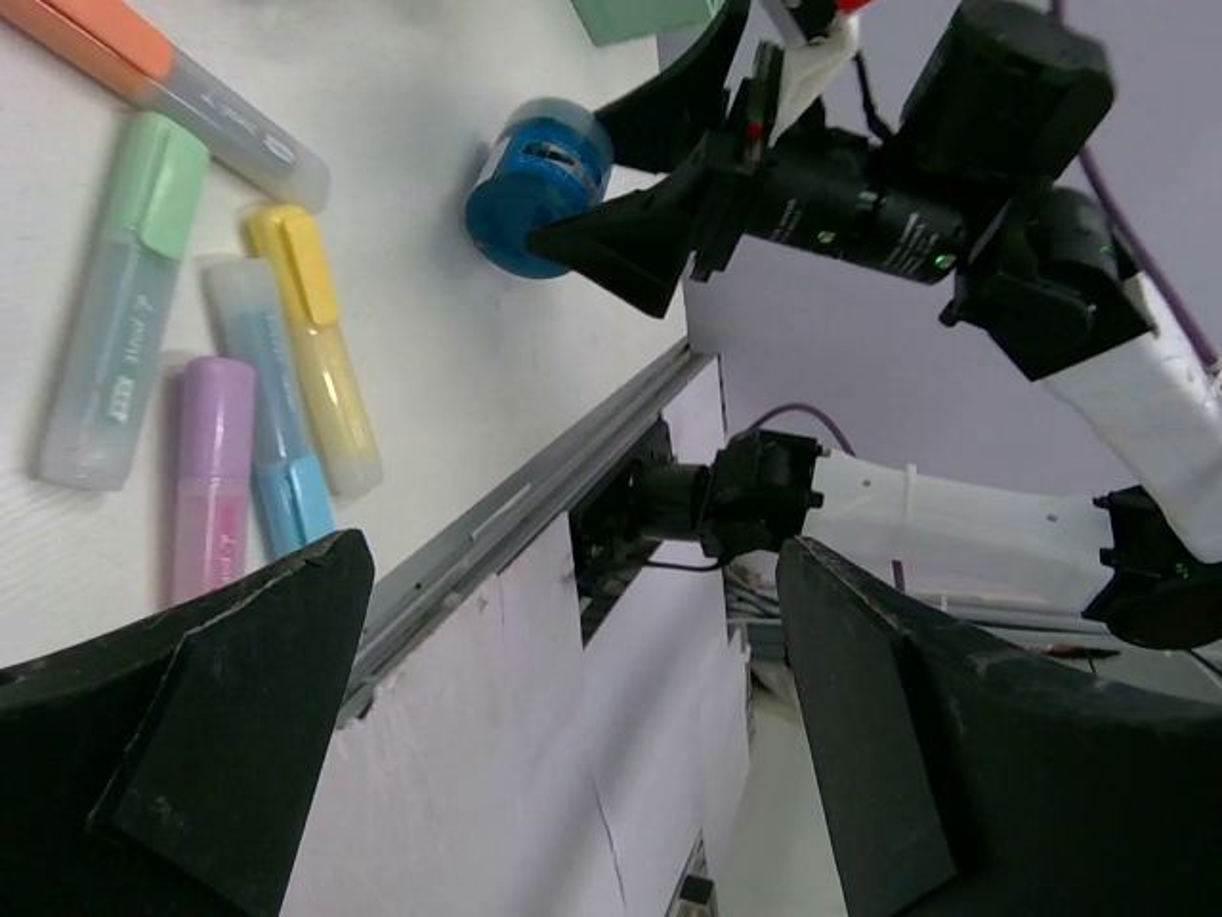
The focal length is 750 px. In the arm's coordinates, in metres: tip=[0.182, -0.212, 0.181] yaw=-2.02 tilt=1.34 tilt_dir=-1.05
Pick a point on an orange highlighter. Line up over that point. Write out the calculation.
Orange highlighter: pixel (100, 37)
Going straight down, the gripper lands at: (50, 533)
Offset right in the picture ≈ -0.004 m
Offset up in the picture ≈ 0.140 m
Picture right, in the arm's axes = (cos(yaw), sin(yaw)) = (cos(-2.02), sin(-2.02)) = (-0.434, -0.901)
Picture up, in the arm's axes = (-sin(yaw), cos(yaw)) = (0.901, -0.434)
Move = offset right × picture right + offset up × picture up = -0.004 × (-0.434, -0.901) + 0.140 × (0.901, -0.434) = (0.128, -0.057) m
Goal = tip + move = (0.182, -0.212) + (0.128, -0.057) = (0.310, -0.269) m
Distance to move = √(0.128² + (-0.057)²) = 0.140 m
Lined up before the move (within 0.02 m)? 0.140 ≥ 0.02, so no
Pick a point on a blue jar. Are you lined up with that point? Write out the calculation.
Blue jar: pixel (545, 172)
Going straight down, the gripper lands at: (50, 533)
Offset right in the picture ≈ 0.180 m
Offset up in the picture ≈ 0.168 m
Picture right, in the arm's axes = (cos(yaw), sin(yaw)) = (cos(-2.02), sin(-2.02)) = (-0.434, -0.901)
Picture up, in the arm's axes = (-sin(yaw), cos(yaw)) = (0.901, -0.434)
Move = offset right × picture right + offset up × picture up = 0.180 × (-0.434, -0.901) + 0.168 × (0.901, -0.434) = (0.073, -0.235) m
Goal = tip + move = (0.182, -0.212) + (0.073, -0.235) = (0.255, -0.447) m
Distance to move = √(0.073² + (-0.235)²) = 0.246 m
Lined up (within 0.02 m)? 0.246 ≥ 0.02, so no
